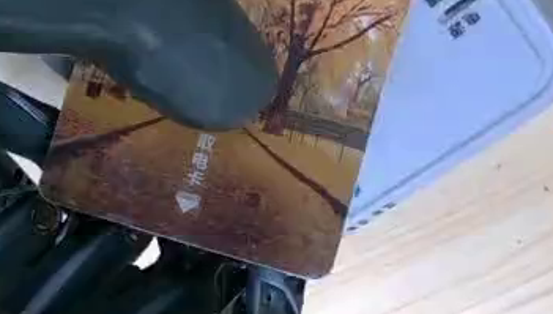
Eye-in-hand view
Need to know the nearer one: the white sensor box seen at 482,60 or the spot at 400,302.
The nearer one is the white sensor box seen at 482,60.
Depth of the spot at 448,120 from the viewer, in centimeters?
The depth is 14.5 cm.
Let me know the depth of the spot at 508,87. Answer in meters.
It's about 0.140 m away.
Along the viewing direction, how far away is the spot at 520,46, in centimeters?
Around 13.5 cm.
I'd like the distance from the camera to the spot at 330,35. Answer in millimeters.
119 mm from the camera.
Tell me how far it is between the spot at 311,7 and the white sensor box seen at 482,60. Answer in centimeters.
Looks like 4.0 cm.
